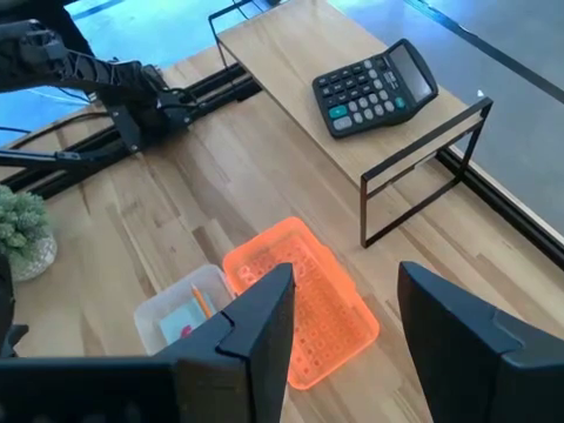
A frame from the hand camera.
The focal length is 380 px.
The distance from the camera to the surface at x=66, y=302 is 60.5 cm.
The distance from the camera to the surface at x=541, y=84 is 179.8 cm.
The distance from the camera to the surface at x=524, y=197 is 149.3 cm.
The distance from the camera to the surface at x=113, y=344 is 55.6 cm.
